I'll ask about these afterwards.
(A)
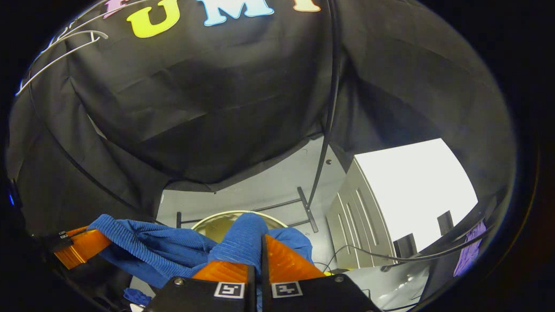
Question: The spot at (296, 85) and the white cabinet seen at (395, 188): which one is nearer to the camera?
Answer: The white cabinet seen at (395, 188) is closest.

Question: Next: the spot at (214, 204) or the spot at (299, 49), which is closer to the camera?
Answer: Closer: the spot at (299, 49)

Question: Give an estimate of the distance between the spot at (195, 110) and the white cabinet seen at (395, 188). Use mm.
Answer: That's roughly 999 mm.

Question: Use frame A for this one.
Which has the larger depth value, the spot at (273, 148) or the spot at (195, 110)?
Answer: Looks like the spot at (273, 148).

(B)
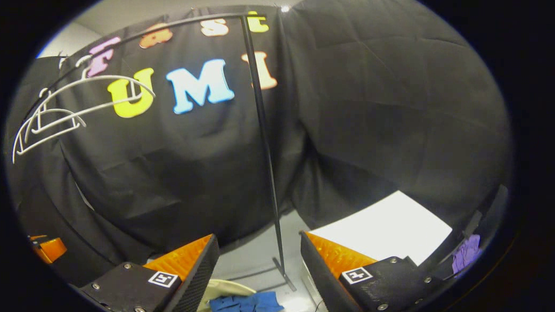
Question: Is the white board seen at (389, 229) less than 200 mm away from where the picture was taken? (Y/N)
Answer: N

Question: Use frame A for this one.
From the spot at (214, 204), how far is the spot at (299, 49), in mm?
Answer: About 1247 mm.

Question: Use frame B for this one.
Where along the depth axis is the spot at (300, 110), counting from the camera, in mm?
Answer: Estimated at 1113 mm.

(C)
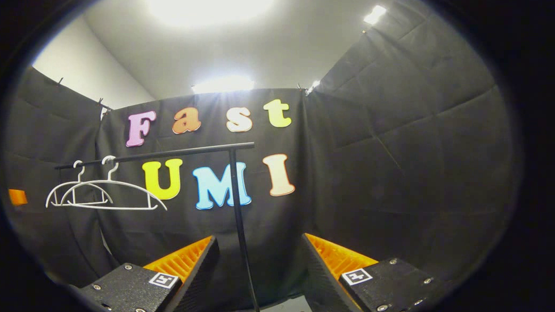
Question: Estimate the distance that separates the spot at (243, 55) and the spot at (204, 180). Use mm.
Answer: My estimate is 2340 mm.

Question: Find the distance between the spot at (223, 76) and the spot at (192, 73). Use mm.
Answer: About 606 mm, straight-line.

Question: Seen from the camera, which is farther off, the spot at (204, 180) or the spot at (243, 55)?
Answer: That would be the spot at (243, 55).

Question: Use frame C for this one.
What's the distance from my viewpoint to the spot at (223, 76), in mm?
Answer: 2746 mm from the camera.

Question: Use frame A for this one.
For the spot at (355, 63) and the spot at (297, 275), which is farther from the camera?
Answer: I'd go with the spot at (355, 63).

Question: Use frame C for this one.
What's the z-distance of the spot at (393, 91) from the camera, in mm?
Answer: Approximately 455 mm.

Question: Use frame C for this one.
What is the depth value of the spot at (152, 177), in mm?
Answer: Its depth is about 957 mm.

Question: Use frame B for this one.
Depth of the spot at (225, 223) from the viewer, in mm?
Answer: Looks like 1101 mm.

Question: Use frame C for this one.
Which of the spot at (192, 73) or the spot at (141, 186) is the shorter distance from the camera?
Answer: The spot at (141, 186), I think.

